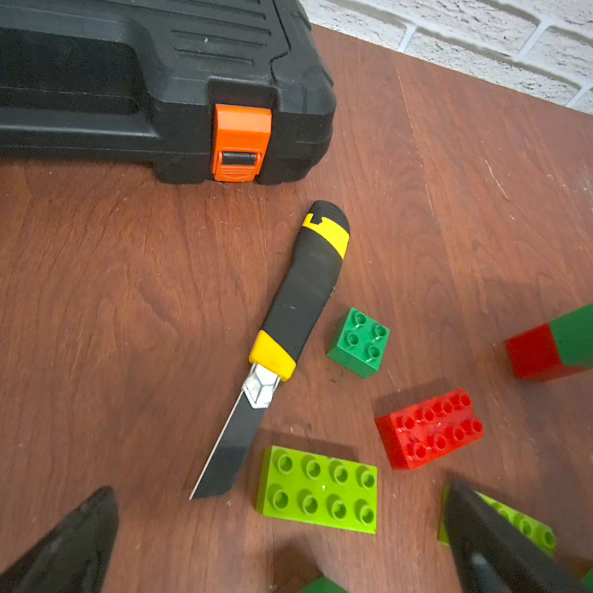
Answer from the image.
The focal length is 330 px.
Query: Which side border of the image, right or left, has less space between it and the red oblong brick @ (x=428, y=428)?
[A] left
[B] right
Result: B
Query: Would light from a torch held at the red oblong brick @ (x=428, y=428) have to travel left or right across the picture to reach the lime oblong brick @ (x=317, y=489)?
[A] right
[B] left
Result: B
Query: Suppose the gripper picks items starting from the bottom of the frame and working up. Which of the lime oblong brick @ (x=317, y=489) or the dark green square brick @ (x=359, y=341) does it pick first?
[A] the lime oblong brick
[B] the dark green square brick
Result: A
